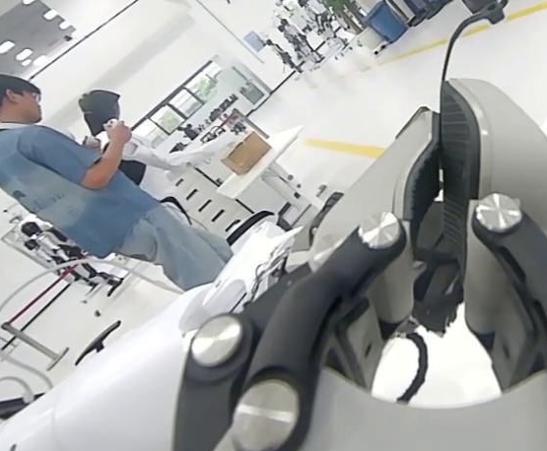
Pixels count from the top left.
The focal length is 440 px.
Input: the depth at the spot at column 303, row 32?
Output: 5.9 meters
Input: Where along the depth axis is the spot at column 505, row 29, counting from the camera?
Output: 2.8 meters
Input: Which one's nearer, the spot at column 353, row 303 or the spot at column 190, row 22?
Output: The spot at column 353, row 303
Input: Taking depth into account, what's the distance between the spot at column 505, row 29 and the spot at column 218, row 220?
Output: 2.7 meters
